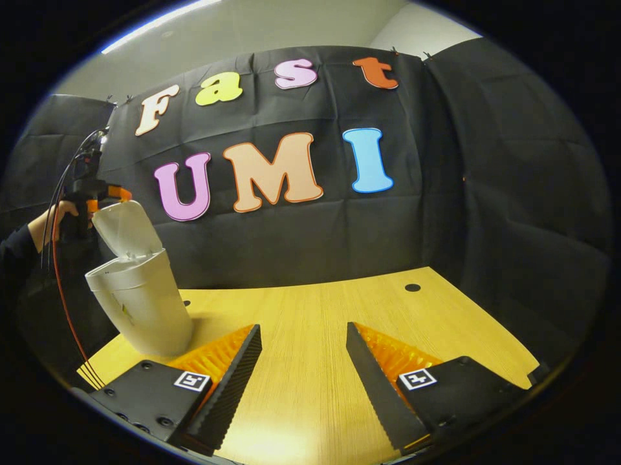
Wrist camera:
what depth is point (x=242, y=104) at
Roughly 72.6cm from the viewpoint.

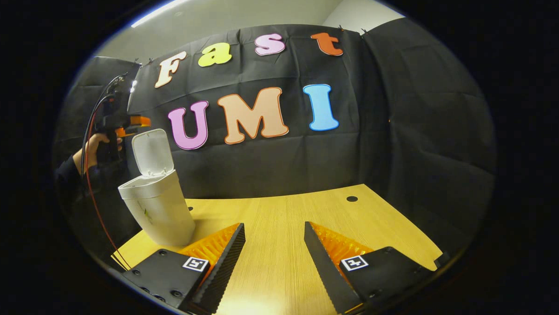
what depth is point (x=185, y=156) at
Roughly 81.2cm from the viewpoint.

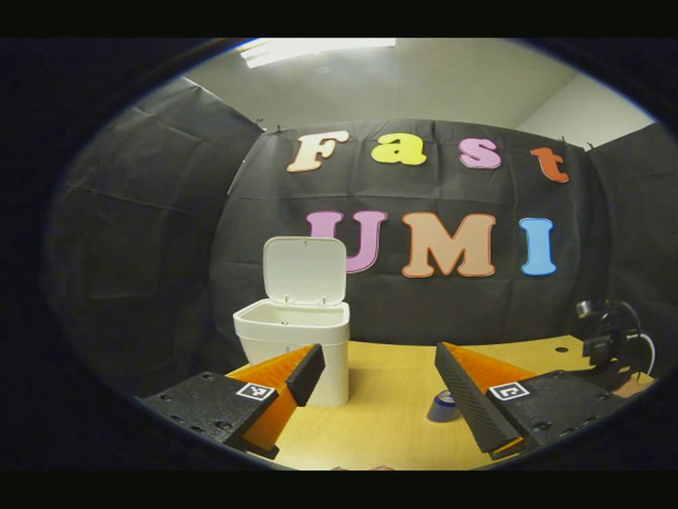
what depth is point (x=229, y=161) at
Roughly 91.1cm from the viewpoint.

